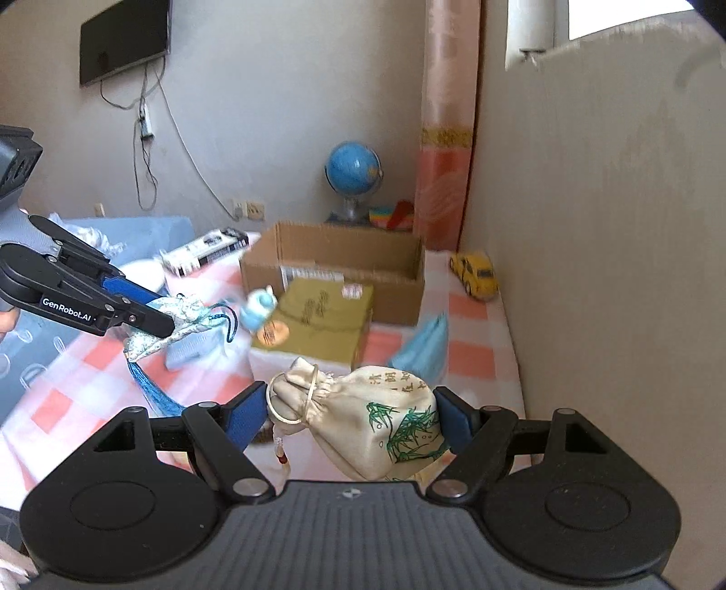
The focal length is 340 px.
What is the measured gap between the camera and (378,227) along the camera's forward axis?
1.161 metres

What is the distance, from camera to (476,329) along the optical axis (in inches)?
16.20

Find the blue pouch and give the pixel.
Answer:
(182, 318)

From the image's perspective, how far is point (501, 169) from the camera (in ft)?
1.750

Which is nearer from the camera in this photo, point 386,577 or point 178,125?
point 386,577

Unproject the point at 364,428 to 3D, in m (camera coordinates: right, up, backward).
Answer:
(0.004, -0.041, -0.114)

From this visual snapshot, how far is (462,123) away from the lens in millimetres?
780

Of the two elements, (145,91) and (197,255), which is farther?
(145,91)

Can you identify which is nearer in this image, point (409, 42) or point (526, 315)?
point (526, 315)

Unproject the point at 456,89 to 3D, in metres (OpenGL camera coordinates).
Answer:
(0.270, 0.583, -0.724)

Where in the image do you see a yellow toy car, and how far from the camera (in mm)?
[474, 275], 467 mm

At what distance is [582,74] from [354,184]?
0.991m

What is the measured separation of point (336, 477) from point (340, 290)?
7.61 inches

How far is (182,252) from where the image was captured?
1.770 ft

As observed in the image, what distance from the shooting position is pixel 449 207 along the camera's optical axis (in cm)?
92.1

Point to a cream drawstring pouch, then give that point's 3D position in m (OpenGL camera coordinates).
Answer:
[377, 418], at (0.008, -0.038, -0.115)

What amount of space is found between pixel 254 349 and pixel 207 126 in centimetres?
143.3

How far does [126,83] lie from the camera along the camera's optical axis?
114.0 cm

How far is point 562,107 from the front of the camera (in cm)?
26.4

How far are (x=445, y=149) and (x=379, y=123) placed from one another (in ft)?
1.576
